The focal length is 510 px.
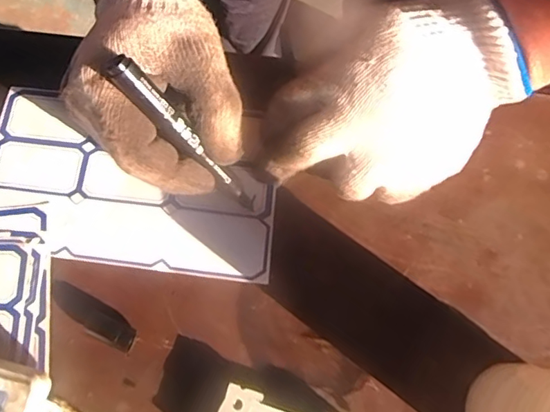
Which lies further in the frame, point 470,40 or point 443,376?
point 443,376

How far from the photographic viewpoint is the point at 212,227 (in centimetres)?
34.4

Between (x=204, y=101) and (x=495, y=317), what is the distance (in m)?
0.225

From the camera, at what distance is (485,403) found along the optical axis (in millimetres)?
313

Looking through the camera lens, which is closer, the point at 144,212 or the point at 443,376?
the point at 144,212

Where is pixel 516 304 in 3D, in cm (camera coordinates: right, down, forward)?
(14.7, 5.7, 35.1)

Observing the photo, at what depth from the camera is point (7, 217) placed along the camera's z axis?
33.3cm

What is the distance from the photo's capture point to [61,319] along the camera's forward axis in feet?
1.068

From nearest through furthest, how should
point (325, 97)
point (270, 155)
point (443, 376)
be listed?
point (325, 97) < point (270, 155) < point (443, 376)

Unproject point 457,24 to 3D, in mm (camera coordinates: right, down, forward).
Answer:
(107, -109, 302)

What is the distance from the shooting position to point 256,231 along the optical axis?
0.346m

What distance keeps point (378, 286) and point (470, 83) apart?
232 millimetres

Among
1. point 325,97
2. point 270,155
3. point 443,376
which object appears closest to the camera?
point 325,97

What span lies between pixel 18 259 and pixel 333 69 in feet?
0.783

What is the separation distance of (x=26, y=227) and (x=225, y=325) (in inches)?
5.87

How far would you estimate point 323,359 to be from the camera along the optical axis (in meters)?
0.335

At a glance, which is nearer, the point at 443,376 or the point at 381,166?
the point at 381,166

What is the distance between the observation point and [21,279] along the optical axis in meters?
0.326

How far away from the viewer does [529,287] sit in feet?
1.163

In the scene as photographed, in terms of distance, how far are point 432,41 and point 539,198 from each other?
0.139 m

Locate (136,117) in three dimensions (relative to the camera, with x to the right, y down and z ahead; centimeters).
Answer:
(-7.6, -4.9, 26.5)

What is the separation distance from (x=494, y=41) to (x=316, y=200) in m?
0.146

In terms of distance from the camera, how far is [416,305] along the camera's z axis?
1.542 feet
